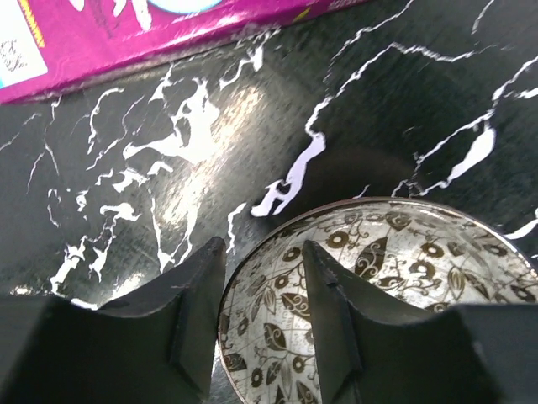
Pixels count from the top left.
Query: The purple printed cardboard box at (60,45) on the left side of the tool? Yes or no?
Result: Yes
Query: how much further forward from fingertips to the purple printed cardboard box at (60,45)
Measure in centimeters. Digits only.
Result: 5.4
